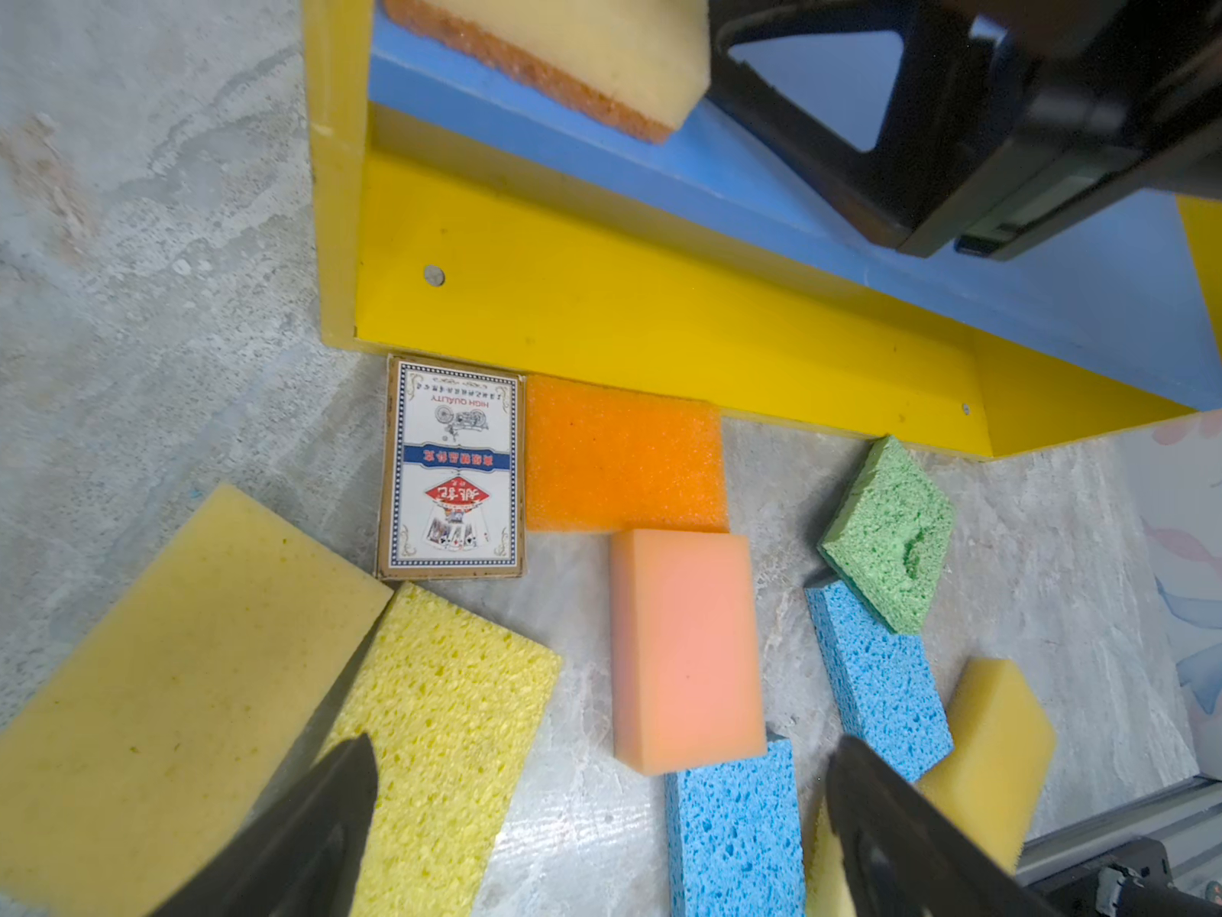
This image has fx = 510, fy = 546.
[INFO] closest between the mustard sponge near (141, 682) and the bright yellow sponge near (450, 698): the mustard sponge
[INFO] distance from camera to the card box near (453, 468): 22 centimeters
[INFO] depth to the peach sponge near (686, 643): 24 centimeters
